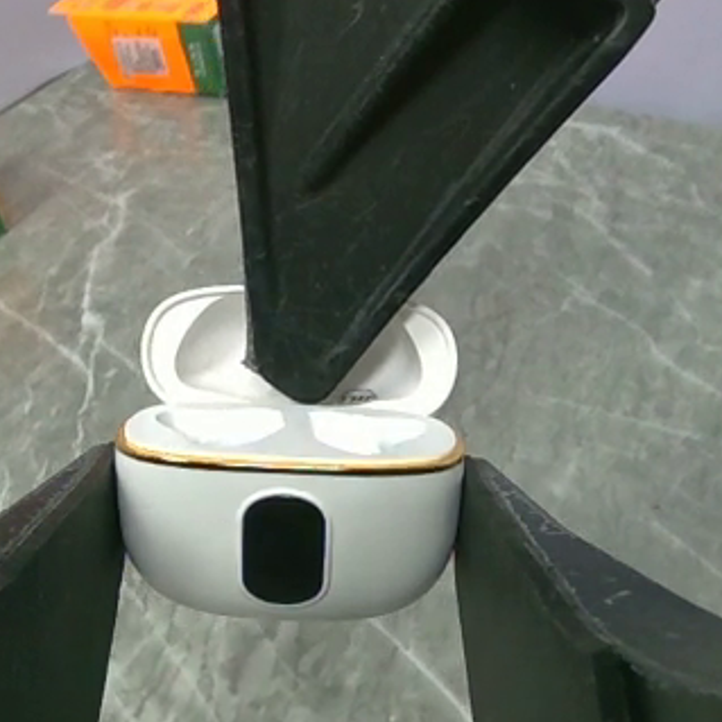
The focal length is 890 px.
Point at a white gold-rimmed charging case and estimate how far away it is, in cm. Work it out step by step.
Location: (268, 505)
Edges: (119, 438), (463, 476)
Size in the image = sqrt((463 - 119)**2 + (476 - 438)**2) = 346 px
True size ~ 5.2 cm
Distance from the camera = focal length * true size / size in the image = 890 * 5.2 / 346 = 13.4 cm
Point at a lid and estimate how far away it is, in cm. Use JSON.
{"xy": [195, 331], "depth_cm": 15.3}
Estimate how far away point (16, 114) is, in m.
0.770
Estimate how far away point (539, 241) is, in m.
0.565
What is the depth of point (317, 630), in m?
0.377
